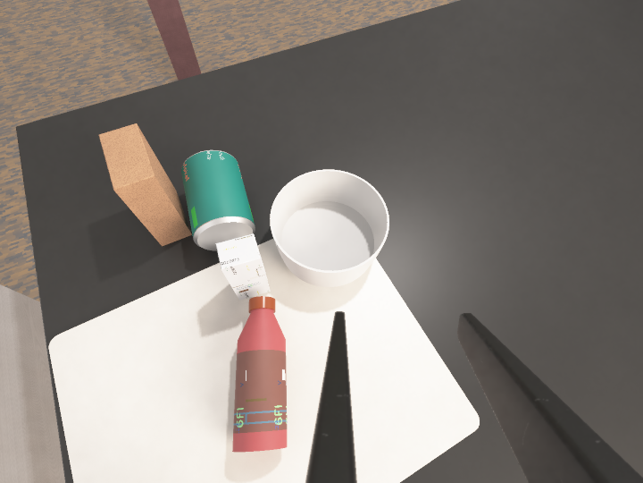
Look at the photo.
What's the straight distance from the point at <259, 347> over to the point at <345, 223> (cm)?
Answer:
20.3
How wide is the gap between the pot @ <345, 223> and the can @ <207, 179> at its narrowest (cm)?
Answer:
2.3
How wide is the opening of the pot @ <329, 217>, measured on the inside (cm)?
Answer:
13.4
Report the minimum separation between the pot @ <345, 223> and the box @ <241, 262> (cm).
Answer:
2.1
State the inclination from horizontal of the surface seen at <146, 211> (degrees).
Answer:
90
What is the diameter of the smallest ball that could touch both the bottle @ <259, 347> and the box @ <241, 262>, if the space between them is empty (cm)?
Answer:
1.3
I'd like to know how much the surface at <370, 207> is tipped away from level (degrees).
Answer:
84
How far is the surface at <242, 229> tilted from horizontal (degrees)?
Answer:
90
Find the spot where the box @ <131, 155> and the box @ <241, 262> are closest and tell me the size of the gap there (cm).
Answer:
8.9
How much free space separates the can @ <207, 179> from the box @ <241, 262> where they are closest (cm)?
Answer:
4.1
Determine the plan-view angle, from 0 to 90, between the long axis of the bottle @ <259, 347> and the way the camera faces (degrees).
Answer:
6
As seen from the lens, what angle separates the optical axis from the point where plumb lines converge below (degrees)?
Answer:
27
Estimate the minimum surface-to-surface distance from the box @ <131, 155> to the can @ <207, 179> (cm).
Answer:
0.8
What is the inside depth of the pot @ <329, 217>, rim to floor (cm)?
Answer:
6.0
